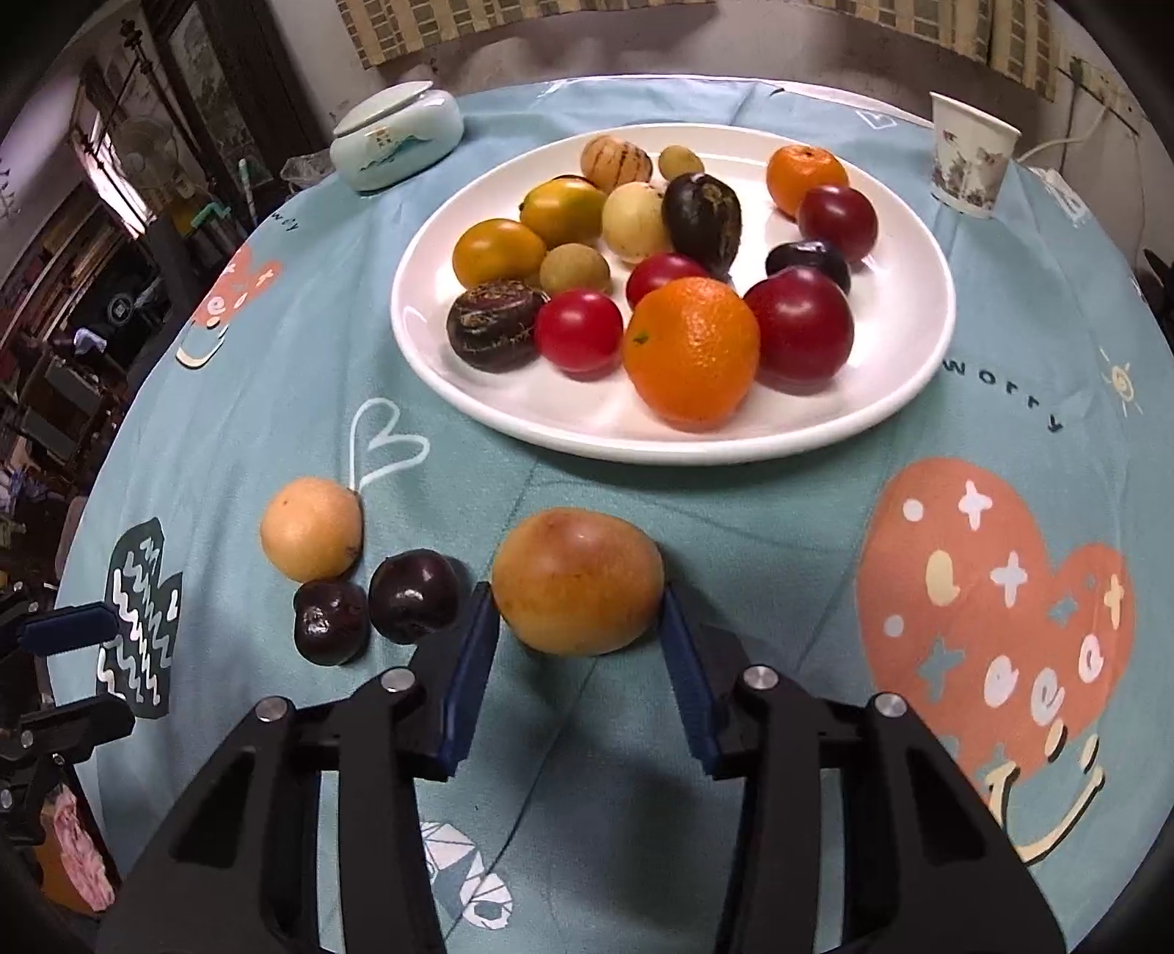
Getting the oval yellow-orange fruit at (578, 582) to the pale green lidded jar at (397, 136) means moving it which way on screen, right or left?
left
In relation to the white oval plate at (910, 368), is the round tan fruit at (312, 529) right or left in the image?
left
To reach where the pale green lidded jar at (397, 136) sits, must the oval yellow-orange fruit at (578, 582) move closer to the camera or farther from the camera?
farther
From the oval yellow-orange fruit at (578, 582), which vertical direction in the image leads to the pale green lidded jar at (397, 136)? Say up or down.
up
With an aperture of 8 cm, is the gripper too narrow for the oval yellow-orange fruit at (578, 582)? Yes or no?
No.
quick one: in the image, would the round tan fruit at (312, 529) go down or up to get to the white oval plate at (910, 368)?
up
